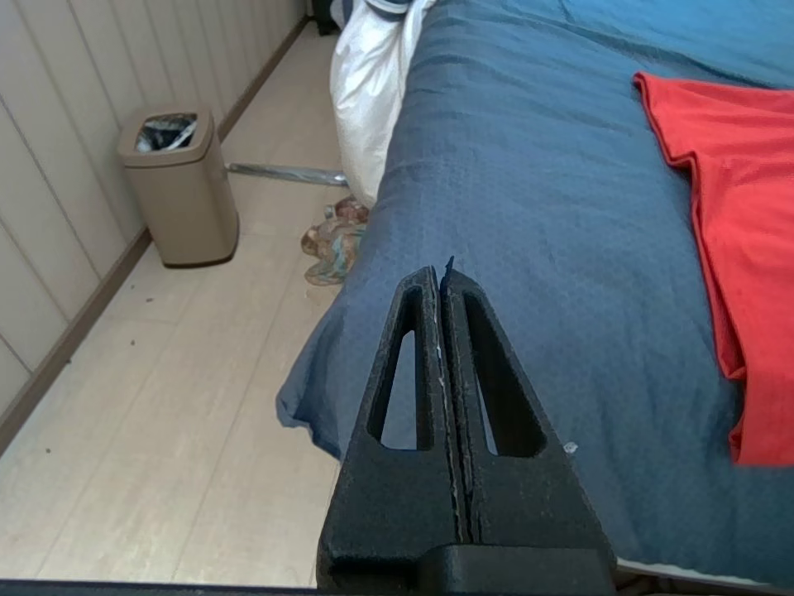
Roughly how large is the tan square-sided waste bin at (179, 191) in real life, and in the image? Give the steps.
Real span ≈ 32.8 cm
Endpoints: (158, 107), (199, 266)
Span in the image = √((199 − 158)² + (266 − 107)²) = 164 px
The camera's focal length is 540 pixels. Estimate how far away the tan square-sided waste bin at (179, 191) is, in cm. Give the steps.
Depth = focal length × real span ÷ span in the image = 540 × 32.8 ÷ 164 = 108.0 cm
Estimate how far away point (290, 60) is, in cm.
175.5
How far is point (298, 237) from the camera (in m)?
1.185
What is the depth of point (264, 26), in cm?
168.6
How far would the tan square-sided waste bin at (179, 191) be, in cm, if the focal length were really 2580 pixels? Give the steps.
Depth = focal length × real span ÷ span in the image = 2580 × 32.8 ÷ 164 = 516.0 cm
